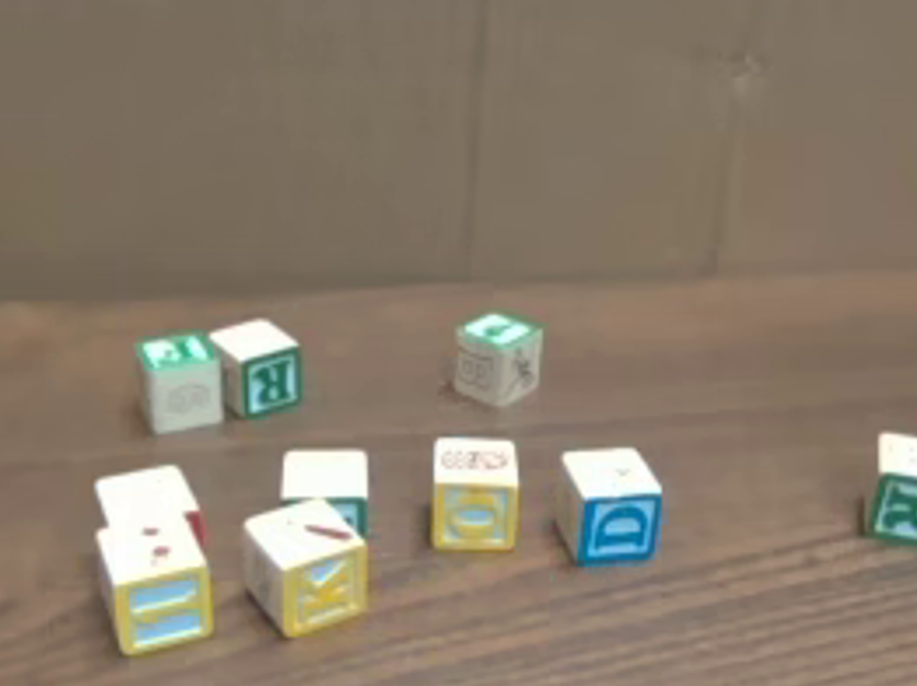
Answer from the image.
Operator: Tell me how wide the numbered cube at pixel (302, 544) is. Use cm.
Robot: 4.1
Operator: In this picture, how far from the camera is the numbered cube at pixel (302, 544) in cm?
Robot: 37.1
